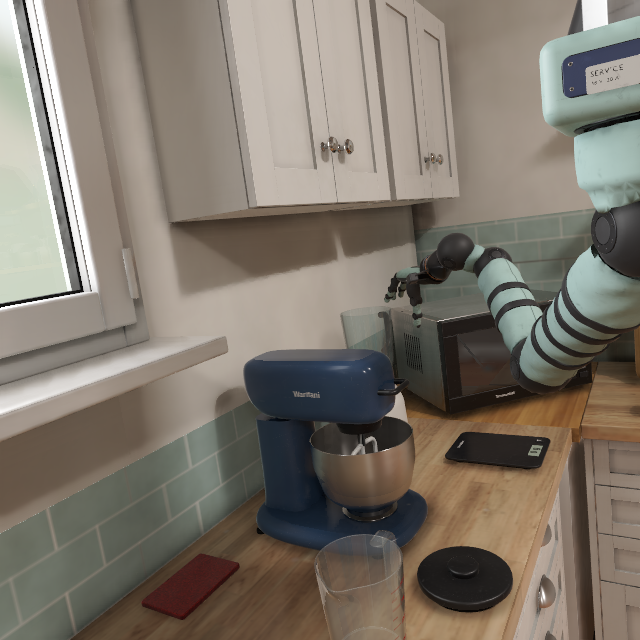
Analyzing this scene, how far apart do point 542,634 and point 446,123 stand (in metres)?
1.546

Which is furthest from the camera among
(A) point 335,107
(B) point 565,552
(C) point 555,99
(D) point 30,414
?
(B) point 565,552

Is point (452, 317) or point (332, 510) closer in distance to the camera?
point (332, 510)

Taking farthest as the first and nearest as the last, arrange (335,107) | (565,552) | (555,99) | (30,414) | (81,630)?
1. (565,552)
2. (335,107)
3. (81,630)
4. (30,414)
5. (555,99)

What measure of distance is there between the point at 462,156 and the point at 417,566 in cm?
156.2

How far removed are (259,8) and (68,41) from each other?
1.207 ft

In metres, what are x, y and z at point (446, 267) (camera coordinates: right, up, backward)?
(0.254, 0.105, -1.102)

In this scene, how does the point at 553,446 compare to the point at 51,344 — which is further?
the point at 553,446

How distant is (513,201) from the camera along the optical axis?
199.5 centimetres

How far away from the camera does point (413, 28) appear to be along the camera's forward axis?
1.656 m

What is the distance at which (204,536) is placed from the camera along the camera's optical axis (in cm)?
113.2

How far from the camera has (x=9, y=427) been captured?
23.03 inches

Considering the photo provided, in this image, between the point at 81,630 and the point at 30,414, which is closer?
the point at 30,414

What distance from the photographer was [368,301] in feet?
6.015

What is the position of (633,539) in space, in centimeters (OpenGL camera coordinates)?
(83.9, -58.8, -146.9)

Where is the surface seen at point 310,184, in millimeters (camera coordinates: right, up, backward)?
(-19, 277, -1123)

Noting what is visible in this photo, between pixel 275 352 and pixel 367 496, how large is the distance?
348 mm

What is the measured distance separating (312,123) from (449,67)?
3.708 feet

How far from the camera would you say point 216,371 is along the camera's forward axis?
1.187 metres

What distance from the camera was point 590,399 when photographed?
1605 mm

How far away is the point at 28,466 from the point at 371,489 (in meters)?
0.558

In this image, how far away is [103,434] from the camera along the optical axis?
93.9 centimetres

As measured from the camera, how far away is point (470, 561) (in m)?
0.874
